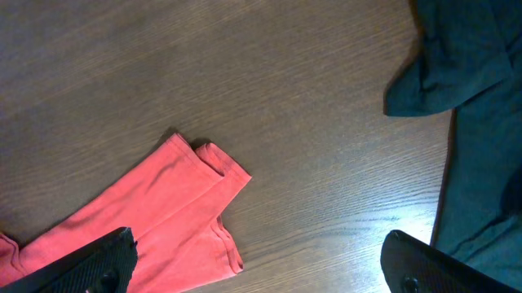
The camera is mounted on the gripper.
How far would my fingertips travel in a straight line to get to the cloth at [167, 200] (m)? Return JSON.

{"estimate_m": 0.243}

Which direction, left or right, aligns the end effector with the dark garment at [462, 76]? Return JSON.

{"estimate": "right"}

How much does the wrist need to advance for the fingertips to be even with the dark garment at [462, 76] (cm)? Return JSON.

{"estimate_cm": 20.0}

